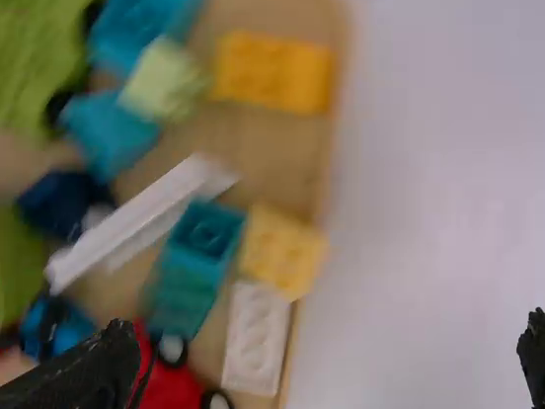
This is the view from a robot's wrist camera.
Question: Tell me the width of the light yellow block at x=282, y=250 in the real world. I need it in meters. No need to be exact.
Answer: 0.04 meters

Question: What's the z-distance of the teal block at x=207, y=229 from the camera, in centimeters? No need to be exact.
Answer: 20 centimeters

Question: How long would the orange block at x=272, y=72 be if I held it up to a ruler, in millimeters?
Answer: 62 millimeters

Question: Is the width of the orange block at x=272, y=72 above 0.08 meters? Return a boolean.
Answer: False

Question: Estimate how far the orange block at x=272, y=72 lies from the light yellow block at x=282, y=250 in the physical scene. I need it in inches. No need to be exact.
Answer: 3 inches

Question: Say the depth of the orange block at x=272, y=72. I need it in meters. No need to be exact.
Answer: 0.19 meters

